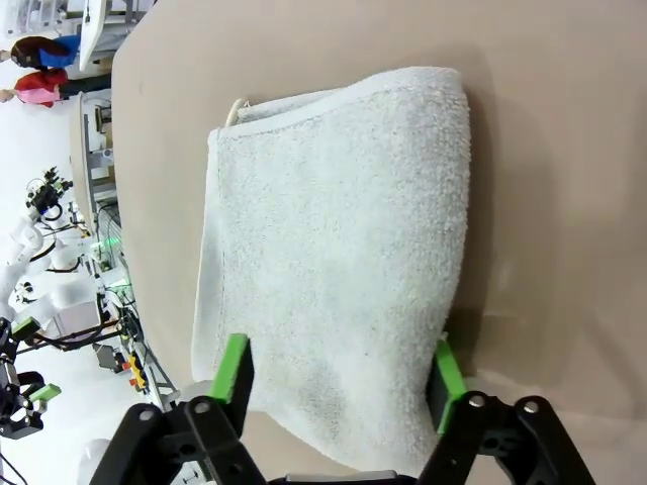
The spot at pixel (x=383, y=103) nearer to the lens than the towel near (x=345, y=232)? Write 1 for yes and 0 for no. 1
